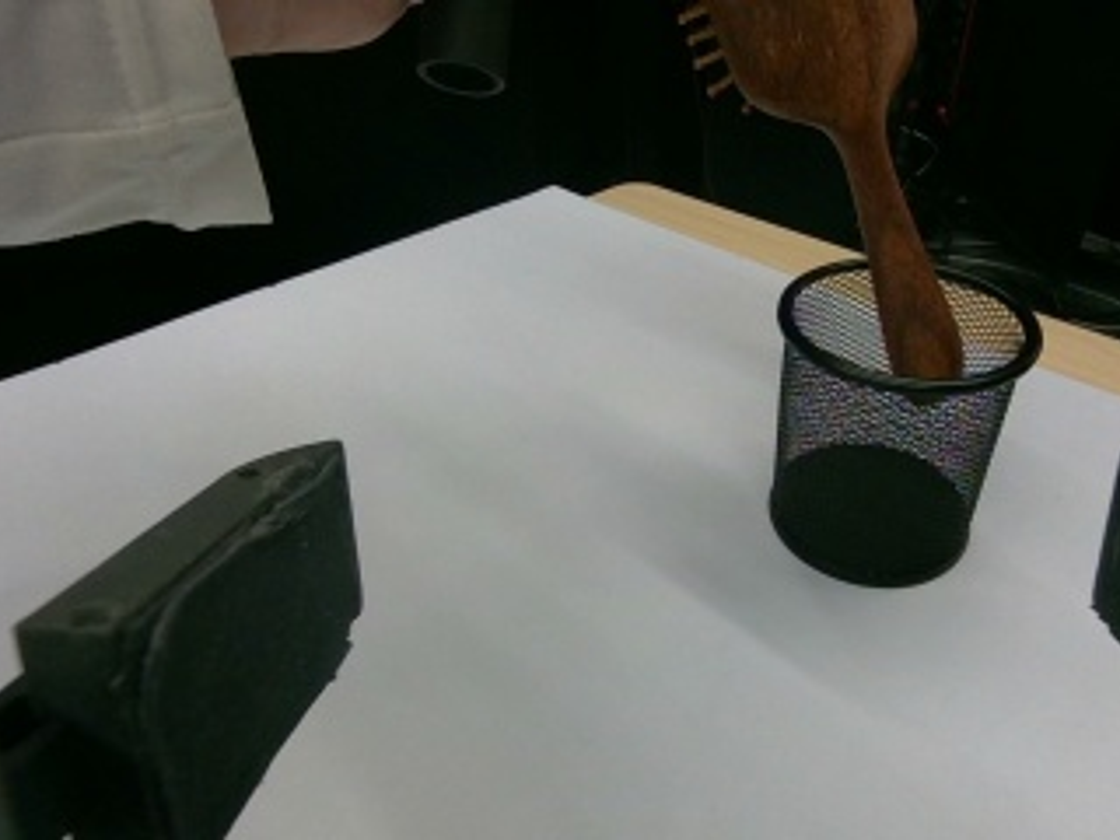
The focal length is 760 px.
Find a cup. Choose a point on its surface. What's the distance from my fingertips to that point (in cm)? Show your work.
Where the fingertips would meet: at (717, 463), depth: about 11.2 cm
Cup: at (887, 439), depth: about 25.1 cm
Forward = object depth - fingertip depth = 25.1 - 11.2 = 13.9 cm
Right of the fingertips: about 6.7 cm
Down from the fingertips: about 0.0 cm
Straight-line distance = sqrt(forward^2 + right^2 + down^2) = sqrt(13.9^2 + 6.7^2 + 0.0^2) = 15.4 cm
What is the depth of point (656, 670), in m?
0.27
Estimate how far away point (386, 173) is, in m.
0.90
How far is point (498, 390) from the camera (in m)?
0.40
